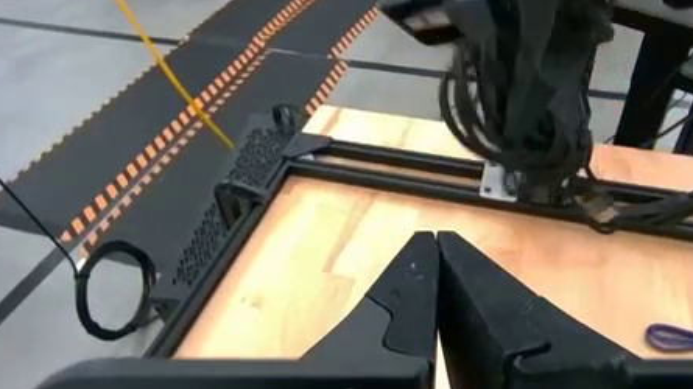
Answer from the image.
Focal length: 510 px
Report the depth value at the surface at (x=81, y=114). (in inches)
98.9
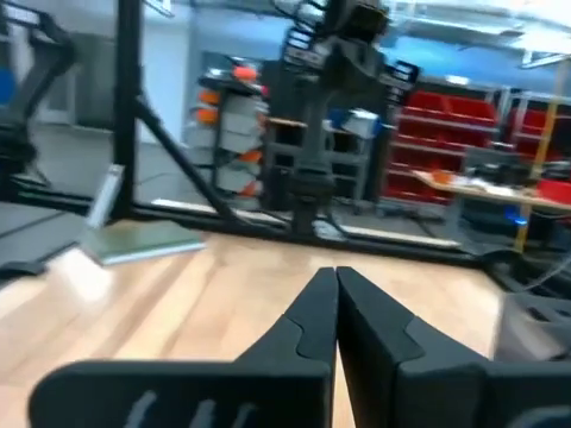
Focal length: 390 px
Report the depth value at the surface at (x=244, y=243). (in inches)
28.9
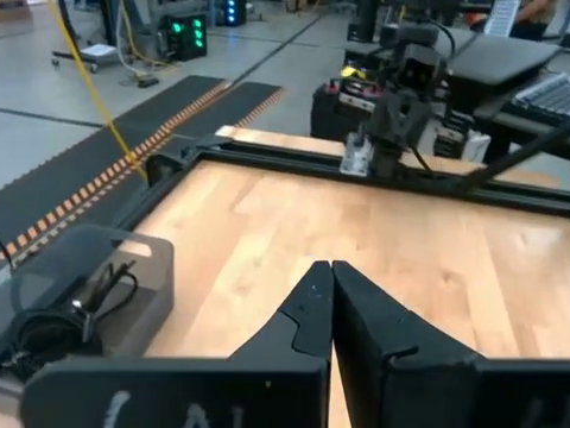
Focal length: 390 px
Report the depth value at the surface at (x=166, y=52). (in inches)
179.8
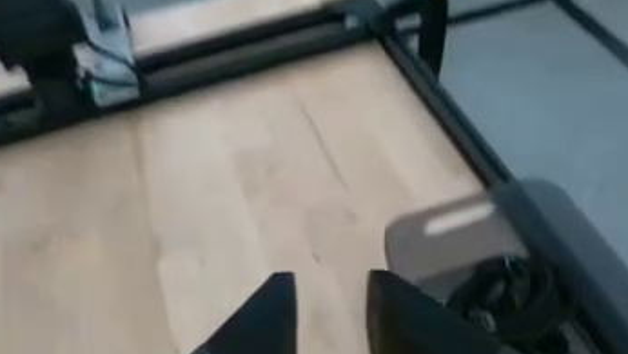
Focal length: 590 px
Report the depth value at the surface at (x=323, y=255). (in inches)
19.8
